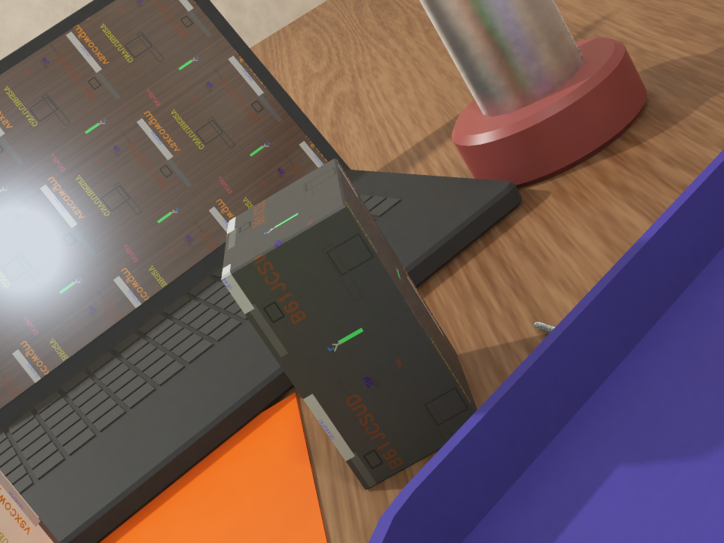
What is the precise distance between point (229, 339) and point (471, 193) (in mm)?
147

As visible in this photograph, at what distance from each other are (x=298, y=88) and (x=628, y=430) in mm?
862

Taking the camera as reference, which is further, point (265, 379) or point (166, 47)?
point (166, 47)

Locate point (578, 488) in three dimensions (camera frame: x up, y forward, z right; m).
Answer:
(-0.066, 0.351, 0.066)

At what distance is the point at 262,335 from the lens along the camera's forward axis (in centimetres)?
40.0

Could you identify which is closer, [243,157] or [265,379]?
[265,379]

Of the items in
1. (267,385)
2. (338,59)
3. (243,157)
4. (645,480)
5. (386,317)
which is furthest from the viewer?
(338,59)

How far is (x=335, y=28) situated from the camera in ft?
4.521

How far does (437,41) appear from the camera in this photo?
1.014 m

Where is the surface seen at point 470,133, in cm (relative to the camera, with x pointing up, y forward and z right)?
(7.2, 60.5, 5.7)

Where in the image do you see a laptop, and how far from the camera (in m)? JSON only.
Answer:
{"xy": [145, 246], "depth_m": 0.727}

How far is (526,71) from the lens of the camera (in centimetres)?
58.5

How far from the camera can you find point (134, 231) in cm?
72.9

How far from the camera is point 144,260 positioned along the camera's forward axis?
2.379 ft

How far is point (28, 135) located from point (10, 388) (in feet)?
0.533

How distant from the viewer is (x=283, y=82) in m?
1.256

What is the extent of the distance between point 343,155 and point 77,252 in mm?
224

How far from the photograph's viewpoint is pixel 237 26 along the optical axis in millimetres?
3000
